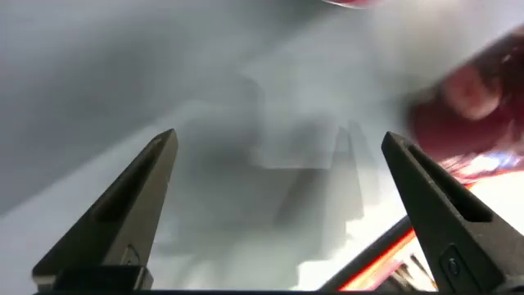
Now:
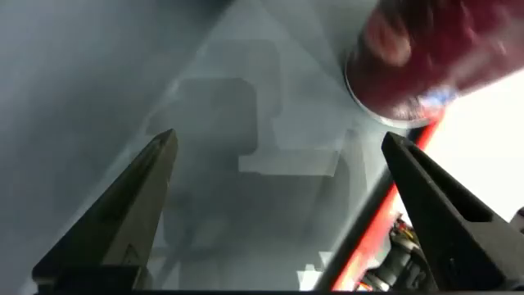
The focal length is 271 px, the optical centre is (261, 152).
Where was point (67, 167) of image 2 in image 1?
[139, 93]
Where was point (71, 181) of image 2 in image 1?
[138, 107]
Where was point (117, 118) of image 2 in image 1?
[201, 69]
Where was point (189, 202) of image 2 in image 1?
[239, 169]
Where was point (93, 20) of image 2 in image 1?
out of view
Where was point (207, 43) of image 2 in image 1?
[306, 37]
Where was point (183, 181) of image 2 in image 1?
[241, 148]
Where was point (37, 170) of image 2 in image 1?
[111, 85]
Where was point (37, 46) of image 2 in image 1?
out of view
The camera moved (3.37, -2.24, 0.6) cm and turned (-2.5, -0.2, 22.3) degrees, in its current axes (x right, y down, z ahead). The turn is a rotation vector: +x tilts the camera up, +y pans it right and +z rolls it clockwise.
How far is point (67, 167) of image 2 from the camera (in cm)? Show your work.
Match in image 1: (139, 93)
Lens distortion: small
With the camera's turn undone = (139, 93) rotated by (2.5, 0.2, -22.3) degrees = (124, 132)
Disparity in x = 124 - 67 = 57 px
Pixels from centre = 124 - 261 = -137 px
Depth = (focal length * move right - pixels from centre * move ahead) / disparity = (271 * 3.37 - (-137) * 0.6) / 57 = (913.27 - (-82.2)) / 57 = 995.47 / 57 = 17.5 cm
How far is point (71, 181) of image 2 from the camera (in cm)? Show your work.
Match in image 1: (138, 107)
Lens distortion: small
With the camera's turn undone = (138, 107) rotated by (2.5, 0.2, -22.3) degrees = (128, 145)
Disparity in x = 128 - 71 = 57 px
Pixels from centre = 128 - 261 = -133 px
Depth = (focal length * move right - pixels from centre * move ahead) / disparity = (271 * 3.37 - (-133) * 0.6) / 57 = (913.27 - (-79.8)) / 57 = 993.07 / 57 = 17.4 cm
